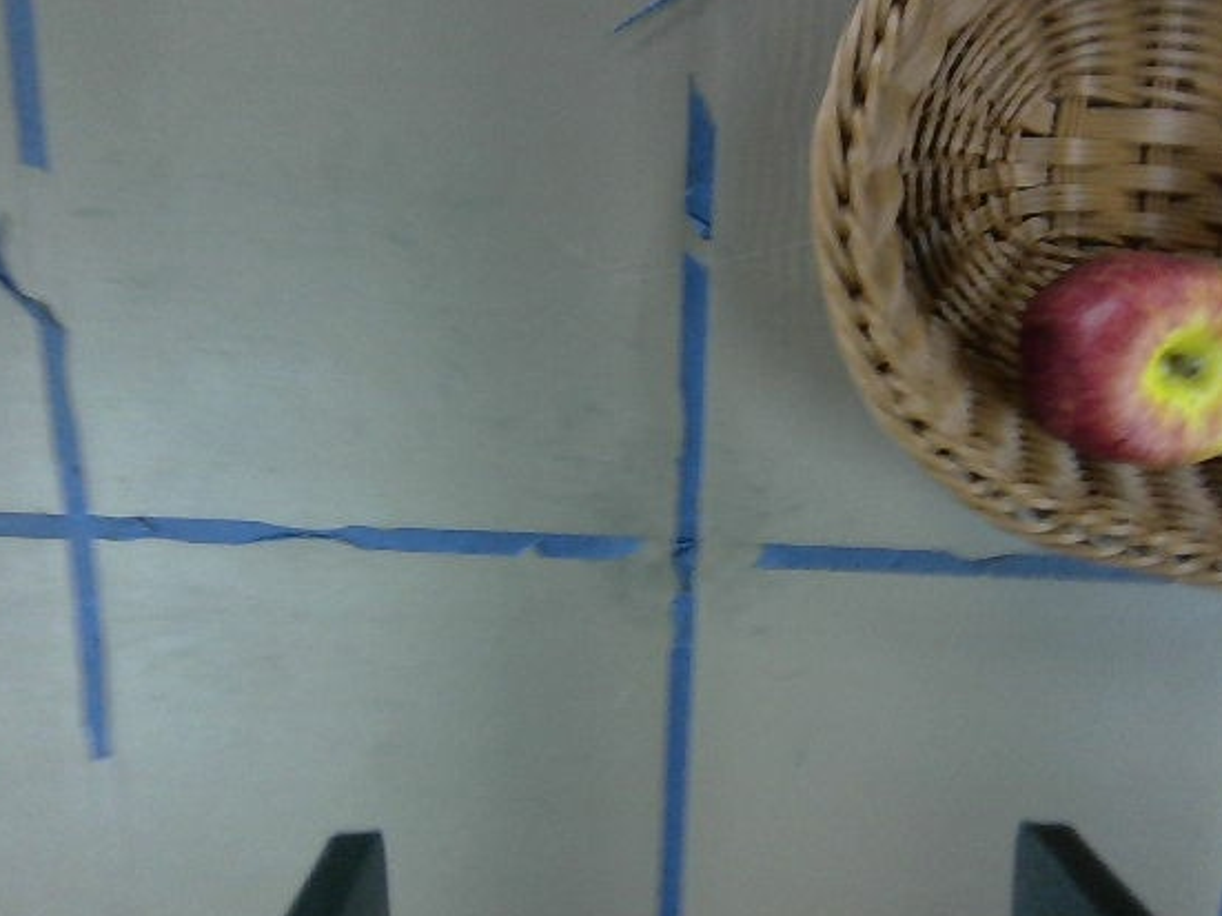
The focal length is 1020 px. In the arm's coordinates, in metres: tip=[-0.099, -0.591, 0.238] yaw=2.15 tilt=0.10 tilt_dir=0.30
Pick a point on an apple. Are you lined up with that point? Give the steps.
Apple: at (1143, 347)
Going straight down, the gripper lands at: (668, 515)
Offset right in the image ≈ 0.144 m
Offset up in the image ≈ 0.066 m
Image right, in the arm's axes = (cos(yaw), sin(yaw)) = (cos(2.15), sin(2.15)) = (-0.547, 0.837)
Image up, in the arm's axes = (-sin(yaw), cos(yaw)) = (-0.837, -0.547)
Move = offset right × image right + offset up × image up = 0.144 × (-0.547, 0.837) + 0.066 × (-0.837, -0.547) = (-0.134, 0.084) m
Target = tip + move = (-0.099, -0.591) + (-0.134, 0.084) = (-0.233, -0.507) m
Length of the move = √((-0.134)² + 0.084²) = 0.158 m
Lined up (within 0.02 m)? 0.158 ≥ 0.02, so no
